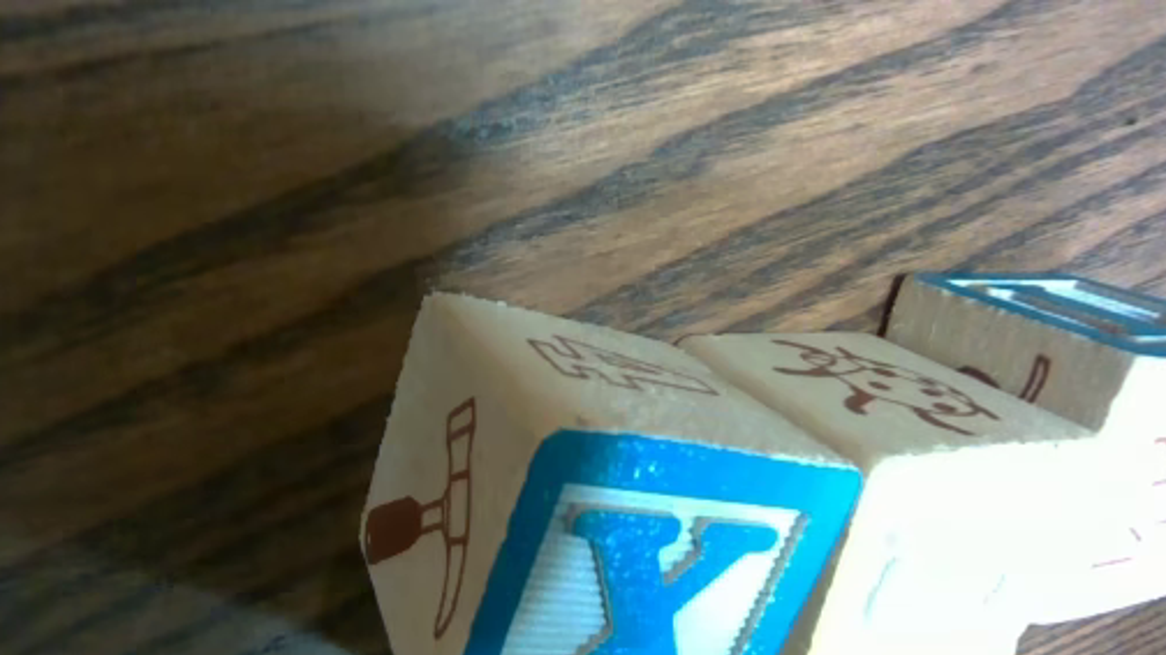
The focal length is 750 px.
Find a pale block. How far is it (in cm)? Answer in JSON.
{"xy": [607, 517], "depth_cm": 5.2}
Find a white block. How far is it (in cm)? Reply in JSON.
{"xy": [977, 464], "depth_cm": 6.3}
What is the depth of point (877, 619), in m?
0.07
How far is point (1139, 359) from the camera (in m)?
0.07
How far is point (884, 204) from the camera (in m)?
0.09
